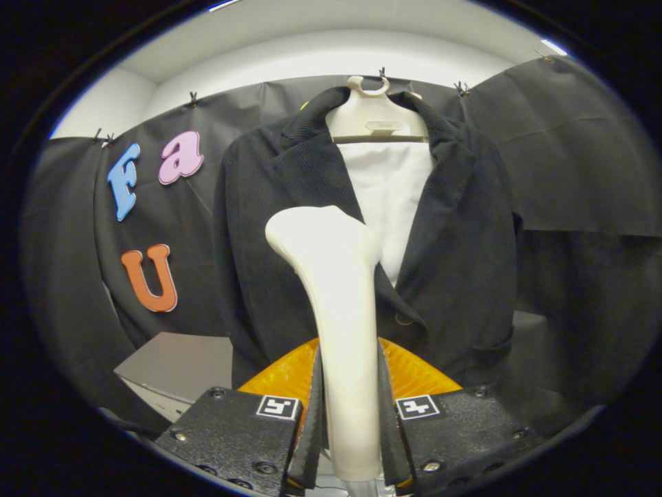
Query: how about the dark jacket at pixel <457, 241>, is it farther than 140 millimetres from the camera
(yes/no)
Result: Yes
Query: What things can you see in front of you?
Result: I can see a dark blazer on a pale hanger, a white handheld object between my gripper fingers, three colourful letters, a grey box and black curtains.
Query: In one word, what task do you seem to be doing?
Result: Steaming
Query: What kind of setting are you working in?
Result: An indoor area enclosed by black curtains
